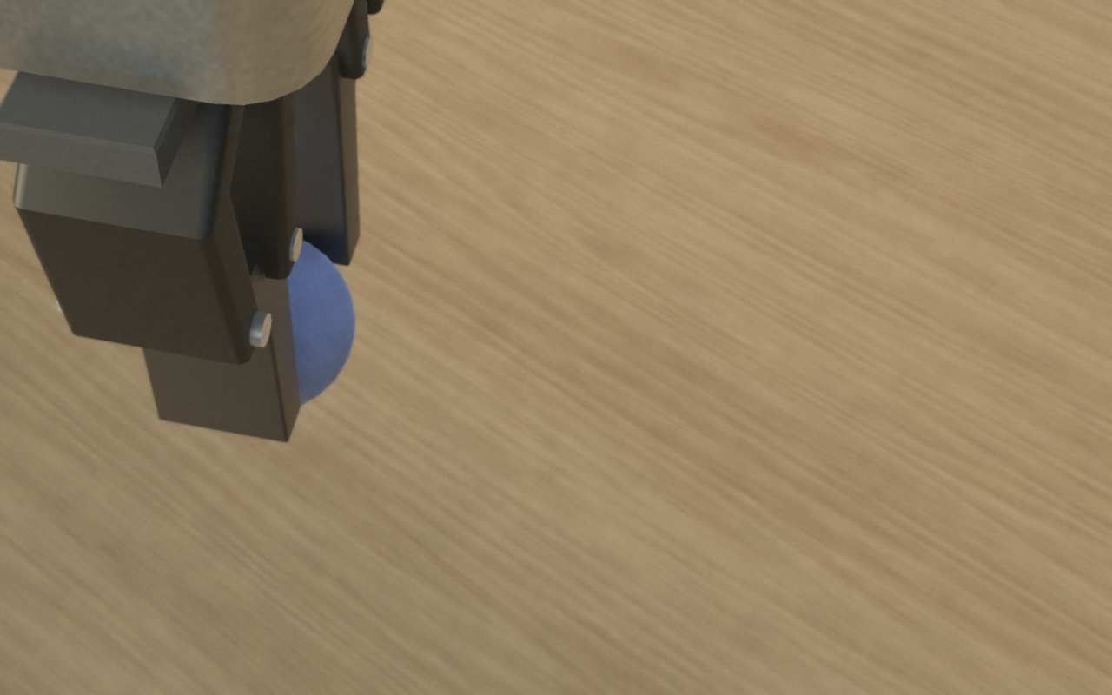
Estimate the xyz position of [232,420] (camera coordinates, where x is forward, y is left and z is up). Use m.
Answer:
(0.294, 0.048, -0.011)

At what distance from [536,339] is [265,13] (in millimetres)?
1309

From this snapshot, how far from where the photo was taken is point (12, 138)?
21.3cm

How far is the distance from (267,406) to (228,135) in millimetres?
70

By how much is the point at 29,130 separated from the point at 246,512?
1.188 meters

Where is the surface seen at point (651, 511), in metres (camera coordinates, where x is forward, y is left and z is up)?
(1.381, -0.067, -0.114)

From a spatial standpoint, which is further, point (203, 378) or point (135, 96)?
point (203, 378)

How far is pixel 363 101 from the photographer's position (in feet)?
5.716

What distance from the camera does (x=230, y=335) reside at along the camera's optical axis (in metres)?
0.248

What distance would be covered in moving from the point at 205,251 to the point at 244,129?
0.024 metres

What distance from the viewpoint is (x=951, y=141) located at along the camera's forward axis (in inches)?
66.85

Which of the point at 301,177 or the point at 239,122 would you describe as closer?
the point at 239,122

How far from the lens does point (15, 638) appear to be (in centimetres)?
129.8

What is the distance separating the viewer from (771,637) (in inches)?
51.12

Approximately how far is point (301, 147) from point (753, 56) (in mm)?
1527

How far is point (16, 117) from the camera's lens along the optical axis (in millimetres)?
213

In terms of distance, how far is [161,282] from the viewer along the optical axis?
0.783 feet

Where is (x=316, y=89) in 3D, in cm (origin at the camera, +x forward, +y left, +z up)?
(28.9, 3.5, 3.7)

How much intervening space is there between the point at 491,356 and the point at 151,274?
126.1 cm

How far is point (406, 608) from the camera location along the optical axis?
1.317m

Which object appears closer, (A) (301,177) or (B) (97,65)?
(B) (97,65)
